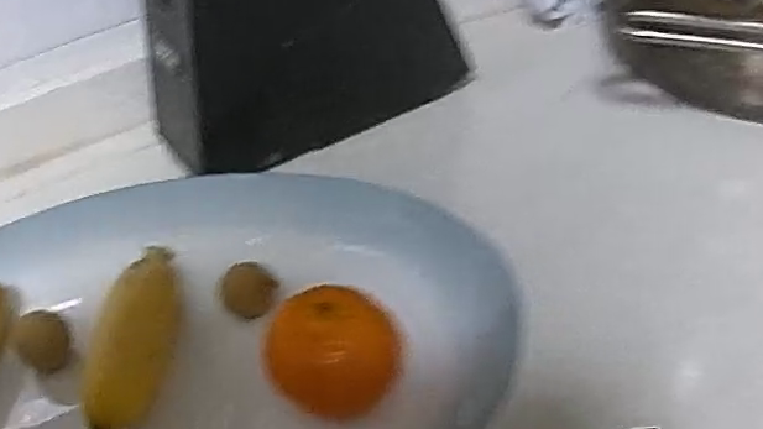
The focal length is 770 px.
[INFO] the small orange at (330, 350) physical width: 47 millimeters
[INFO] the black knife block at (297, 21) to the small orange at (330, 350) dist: 183 millimeters
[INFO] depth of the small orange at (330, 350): 251 millimeters
